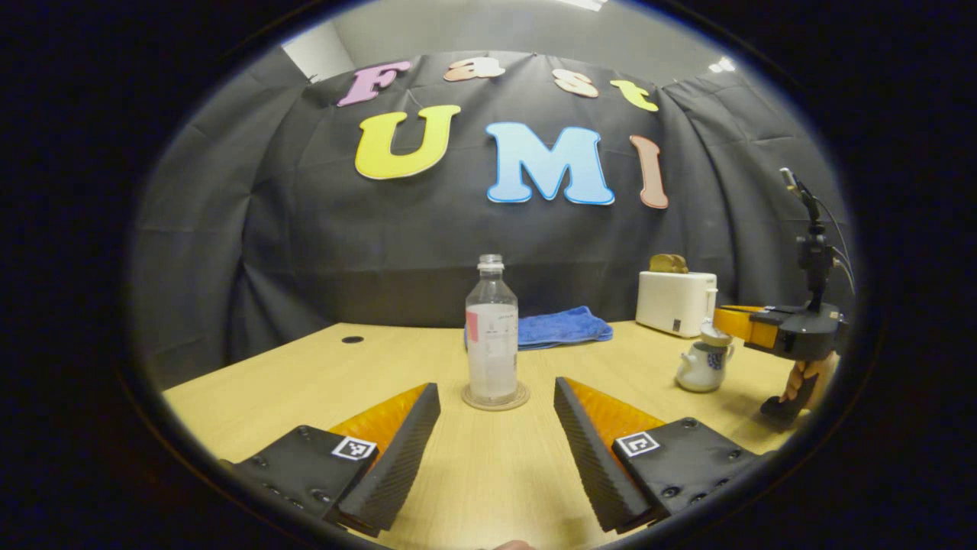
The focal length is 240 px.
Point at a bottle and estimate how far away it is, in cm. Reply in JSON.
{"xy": [490, 302], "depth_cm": 26.8}
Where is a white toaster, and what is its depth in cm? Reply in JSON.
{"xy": [676, 295], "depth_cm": 45.7}
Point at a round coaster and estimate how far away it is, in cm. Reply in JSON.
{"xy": [520, 398], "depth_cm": 29.0}
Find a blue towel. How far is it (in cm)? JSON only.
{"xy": [568, 327], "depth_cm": 54.4}
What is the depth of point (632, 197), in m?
0.627
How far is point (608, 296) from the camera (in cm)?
65.2
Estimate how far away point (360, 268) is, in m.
0.612
